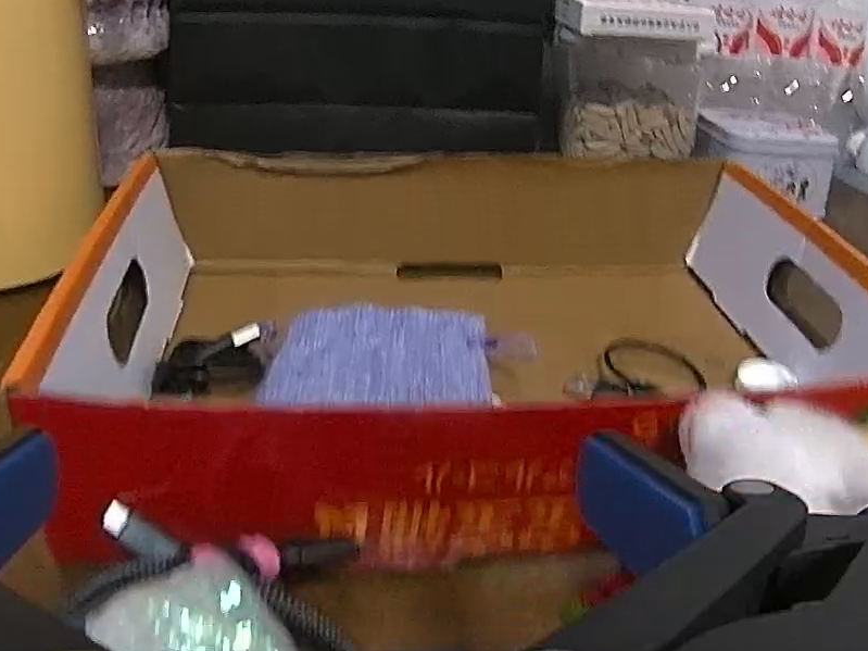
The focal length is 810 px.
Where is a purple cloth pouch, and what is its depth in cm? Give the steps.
Pixel: (346, 355)
Endpoints: (274, 355), (490, 355)
Span in the image = 490 − 274 = 216 px
True span ≈ 9.2 cm
Depth = focal length × true span / span in the image = 810 × 9.2 / 216 = 34.5 cm
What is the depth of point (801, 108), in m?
0.59
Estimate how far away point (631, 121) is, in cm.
52.9
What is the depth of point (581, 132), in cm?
53.5
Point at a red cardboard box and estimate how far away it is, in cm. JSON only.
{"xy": [695, 258], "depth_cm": 43.3}
